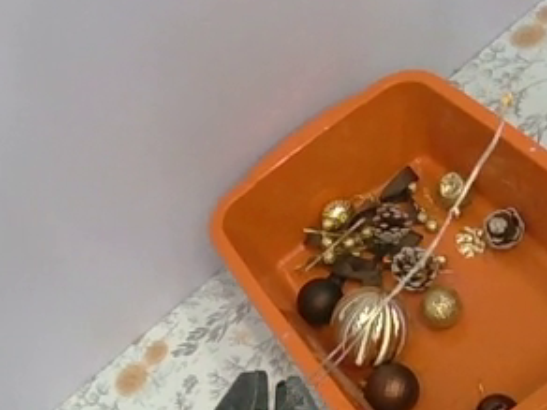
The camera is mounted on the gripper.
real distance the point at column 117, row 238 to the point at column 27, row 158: 13.6 cm
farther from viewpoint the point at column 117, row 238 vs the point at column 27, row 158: the point at column 117, row 238
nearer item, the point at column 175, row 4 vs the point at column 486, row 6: the point at column 175, row 4
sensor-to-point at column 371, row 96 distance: 77.0 cm
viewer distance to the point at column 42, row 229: 68.9 cm
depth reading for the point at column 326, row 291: 71.8 cm
